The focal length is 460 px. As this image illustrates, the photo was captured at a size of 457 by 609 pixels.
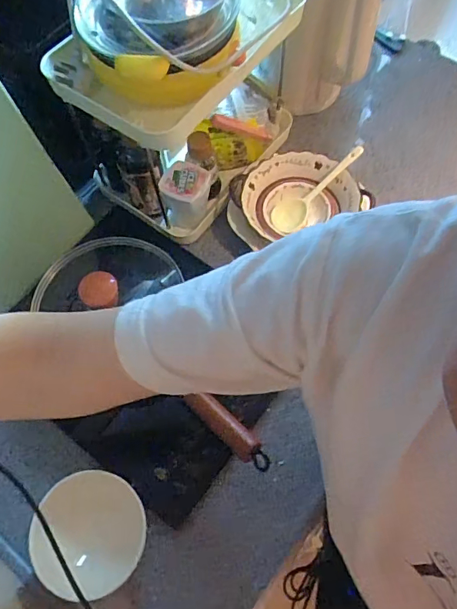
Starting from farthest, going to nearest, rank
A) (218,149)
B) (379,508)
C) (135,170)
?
1. (218,149)
2. (135,170)
3. (379,508)

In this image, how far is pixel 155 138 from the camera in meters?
0.487

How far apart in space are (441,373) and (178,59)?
0.397m

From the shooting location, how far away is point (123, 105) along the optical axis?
52.1 centimetres

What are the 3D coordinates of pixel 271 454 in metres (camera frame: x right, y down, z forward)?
(0.052, 0.180, 0.549)

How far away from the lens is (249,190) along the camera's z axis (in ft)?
2.114

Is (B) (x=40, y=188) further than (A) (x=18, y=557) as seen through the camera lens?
Yes

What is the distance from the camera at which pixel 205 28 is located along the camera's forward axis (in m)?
0.482

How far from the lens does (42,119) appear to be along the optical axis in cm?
61.7

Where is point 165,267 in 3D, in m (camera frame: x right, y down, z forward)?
(-0.084, -0.049, 0.609)

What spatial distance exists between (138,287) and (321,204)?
0.923 feet

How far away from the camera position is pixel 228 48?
49.2 centimetres

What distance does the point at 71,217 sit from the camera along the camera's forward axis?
2.187ft

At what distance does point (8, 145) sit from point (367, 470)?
53.4 centimetres

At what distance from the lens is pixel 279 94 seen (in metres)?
0.723

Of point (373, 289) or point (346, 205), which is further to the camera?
point (346, 205)

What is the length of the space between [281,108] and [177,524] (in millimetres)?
626

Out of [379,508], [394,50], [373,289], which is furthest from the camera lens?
[394,50]

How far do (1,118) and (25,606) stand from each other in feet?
1.731

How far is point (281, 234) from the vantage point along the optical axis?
635 mm

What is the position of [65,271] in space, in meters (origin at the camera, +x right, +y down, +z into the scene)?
(-0.206, -0.041, 0.577)

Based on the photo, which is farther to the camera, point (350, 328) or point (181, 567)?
point (181, 567)

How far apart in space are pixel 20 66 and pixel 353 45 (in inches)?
17.88
